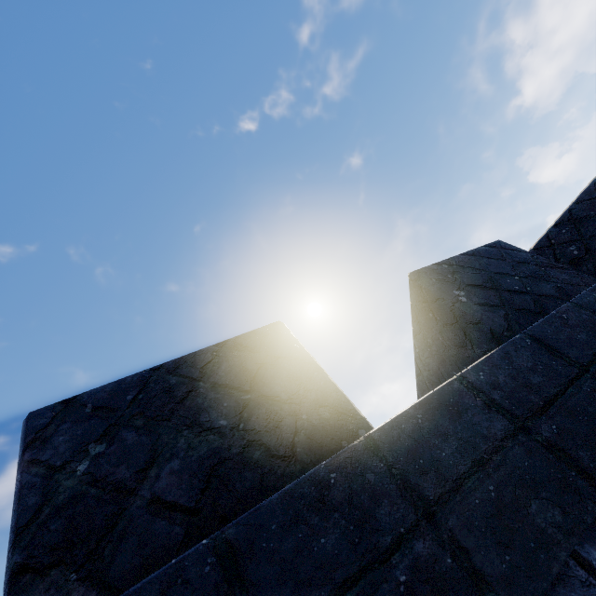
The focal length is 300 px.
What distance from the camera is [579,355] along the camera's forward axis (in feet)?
4.51

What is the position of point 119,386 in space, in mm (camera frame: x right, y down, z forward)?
(-886, 437, 1480)

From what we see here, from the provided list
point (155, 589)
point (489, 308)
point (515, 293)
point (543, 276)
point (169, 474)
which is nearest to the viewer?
point (155, 589)

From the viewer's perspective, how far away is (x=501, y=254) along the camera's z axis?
2.78 m

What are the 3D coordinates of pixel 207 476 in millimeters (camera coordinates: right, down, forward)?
(-354, 696, 1163)

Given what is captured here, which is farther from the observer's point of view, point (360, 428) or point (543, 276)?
point (543, 276)

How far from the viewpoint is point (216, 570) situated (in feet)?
2.42

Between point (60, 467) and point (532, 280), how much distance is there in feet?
10.5

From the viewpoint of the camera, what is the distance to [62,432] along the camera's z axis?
128cm

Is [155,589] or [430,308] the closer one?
[155,589]

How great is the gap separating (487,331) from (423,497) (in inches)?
59.9

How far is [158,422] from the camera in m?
1.33

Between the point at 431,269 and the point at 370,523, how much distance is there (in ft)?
6.92

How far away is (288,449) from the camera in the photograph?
126 cm

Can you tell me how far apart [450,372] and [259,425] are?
176 cm

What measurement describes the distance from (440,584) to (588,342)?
1.37 metres

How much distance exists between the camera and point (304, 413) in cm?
140

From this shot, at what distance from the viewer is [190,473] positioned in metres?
1.17

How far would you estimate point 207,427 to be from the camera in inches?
52.1

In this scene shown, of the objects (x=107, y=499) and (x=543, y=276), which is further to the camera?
(x=543, y=276)

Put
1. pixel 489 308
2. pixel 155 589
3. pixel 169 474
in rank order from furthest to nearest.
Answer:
pixel 489 308, pixel 169 474, pixel 155 589

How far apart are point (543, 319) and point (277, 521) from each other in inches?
64.5

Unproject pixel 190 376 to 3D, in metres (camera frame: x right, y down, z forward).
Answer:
(-0.56, 0.41, 1.54)
